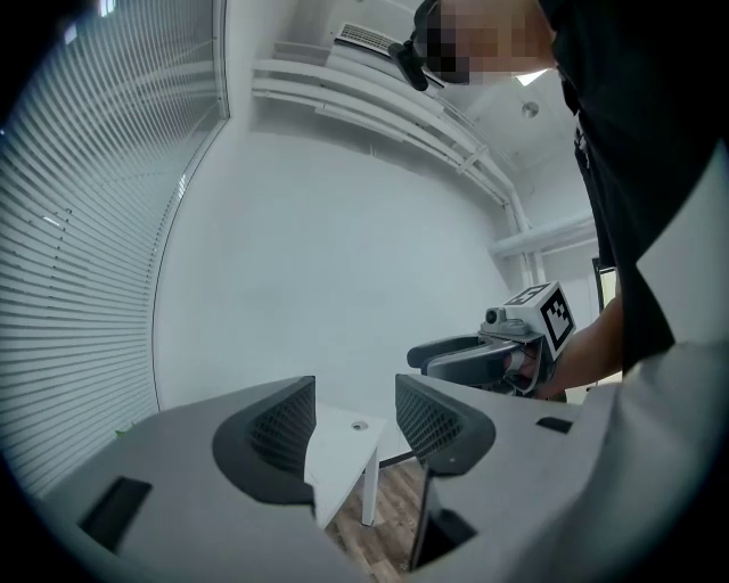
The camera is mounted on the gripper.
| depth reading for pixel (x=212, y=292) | 0.79m |
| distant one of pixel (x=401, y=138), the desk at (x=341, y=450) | pixel (x=401, y=138) |
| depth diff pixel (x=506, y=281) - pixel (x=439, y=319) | 0.58m |
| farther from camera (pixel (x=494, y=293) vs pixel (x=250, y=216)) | pixel (x=494, y=293) |
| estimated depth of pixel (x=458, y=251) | 1.59m |
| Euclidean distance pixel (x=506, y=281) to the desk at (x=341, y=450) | 2.59m |
